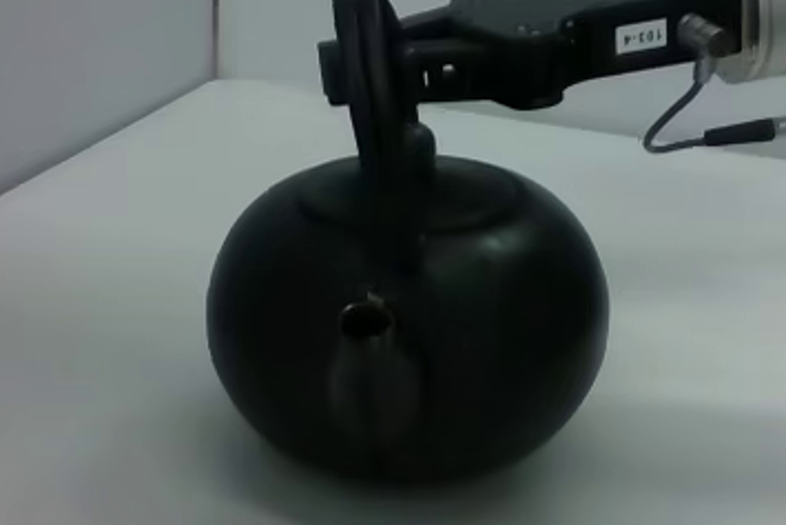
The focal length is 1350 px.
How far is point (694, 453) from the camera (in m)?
0.48
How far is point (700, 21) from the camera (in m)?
0.42
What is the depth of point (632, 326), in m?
0.58
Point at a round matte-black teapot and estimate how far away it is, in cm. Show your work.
Position in the image: (410, 300)
Edge pixels: (226, 388), (494, 167)
Apparent size = √((494 - 226)² + (388 - 167)²) = 347 px
Actual size ≈ 11.3 cm
Distance = focal length · actual size / apparent size = 1350 · 11.3 / 347 = 44.0 cm
